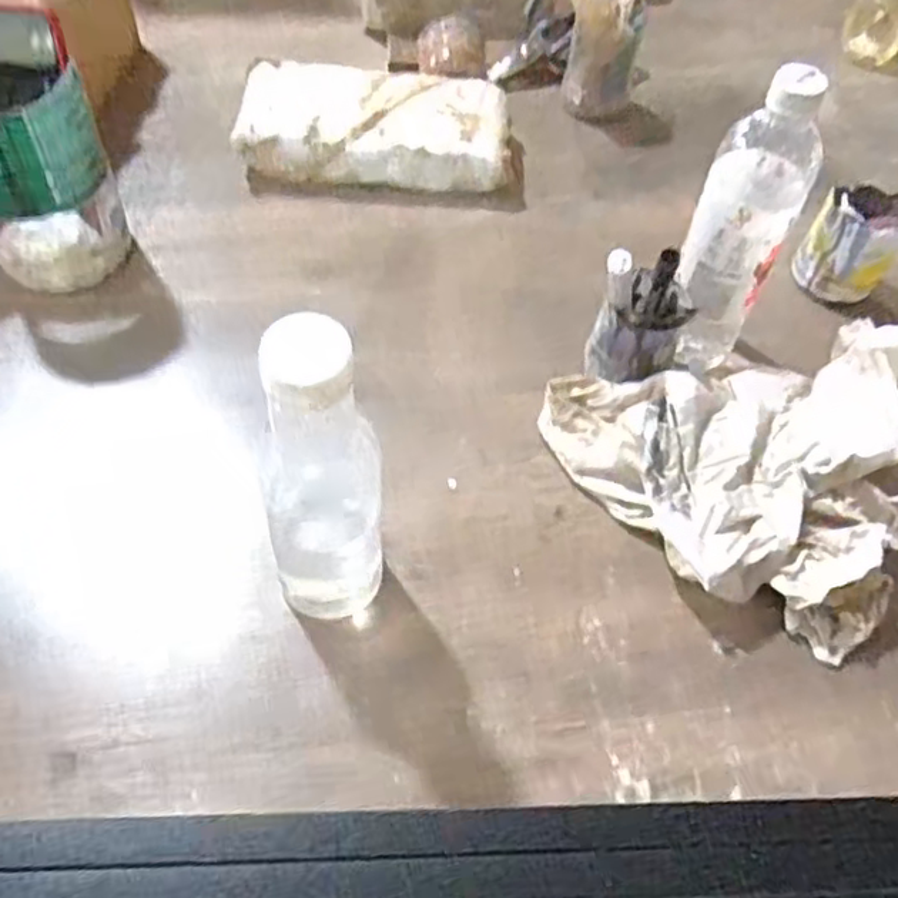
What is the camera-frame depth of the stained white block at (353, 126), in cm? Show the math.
Edge pixels: (235, 119), (510, 136)
Real size parallel to the image plane ~ 24.6 cm
Size in pixels = sqrt((510 - 235)**2 + (136 - 119)**2) = 276 px
Focal length ~ 850 px
Distance = focal length * real size / size in pixels = 850 * 24.6 / 276 = 75.8 cm
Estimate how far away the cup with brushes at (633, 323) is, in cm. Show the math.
Edge pixels: (620, 248), (620, 383)
Real size parallel to the image plane ~ 9.4 cm
Size in pixels = 383 - 248 = 135 px
Distance = focal length * real size / size in pixels = 850 * 9.4 / 135 = 59.2 cm
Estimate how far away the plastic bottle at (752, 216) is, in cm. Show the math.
Edge pixels: (813, 65), (675, 360)
Real size parallel to the image plane ~ 21.9 cm
Size in pixels = sqrt((813 - 675)**2 + (360 - 65)**2) = 326 px
Distance = focal length * real size / size in pixels = 850 * 21.9 / 326 = 57.1 cm
